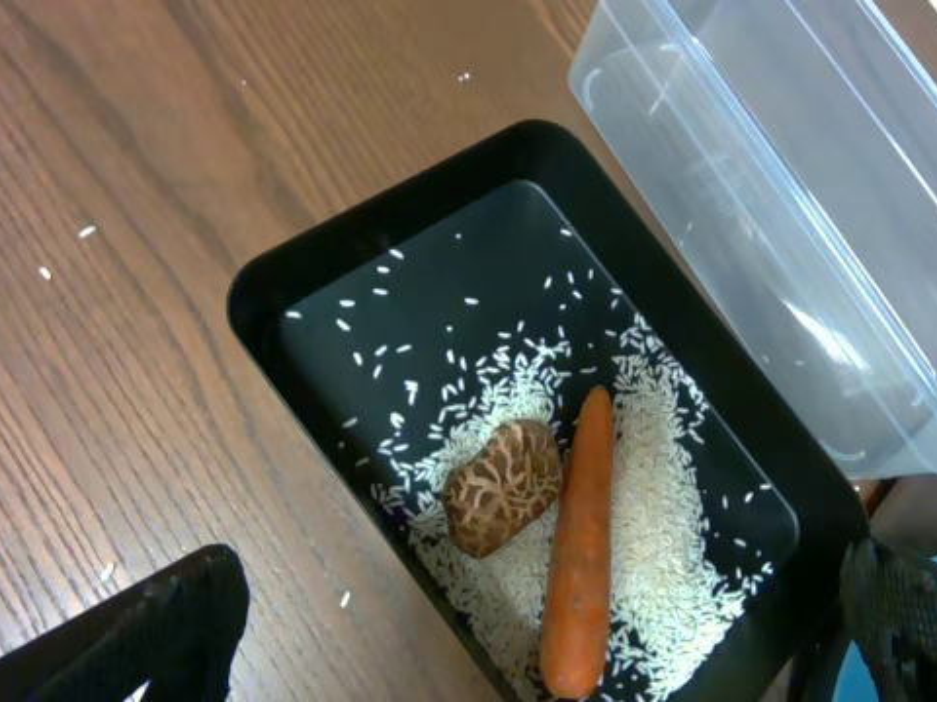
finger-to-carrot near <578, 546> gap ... 18.7 cm.
